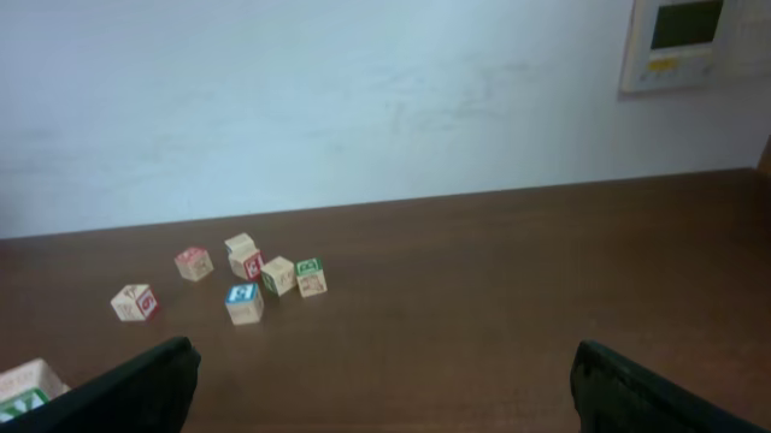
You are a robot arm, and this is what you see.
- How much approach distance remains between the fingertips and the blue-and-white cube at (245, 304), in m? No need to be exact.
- 0.26 metres.
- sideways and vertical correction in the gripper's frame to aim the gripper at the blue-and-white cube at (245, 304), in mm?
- Left by 146 millimetres / down by 186 millimetres.
